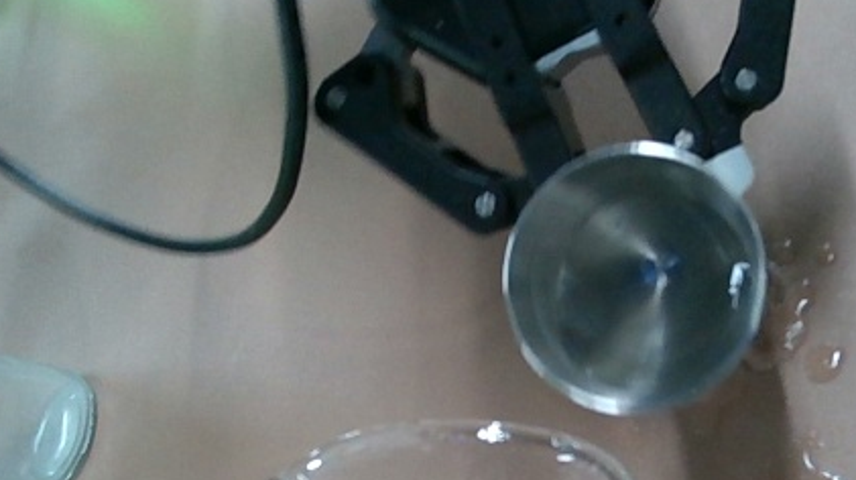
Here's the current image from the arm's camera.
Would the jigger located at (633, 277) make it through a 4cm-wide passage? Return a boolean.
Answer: False
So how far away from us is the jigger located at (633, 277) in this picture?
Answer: 6.8in
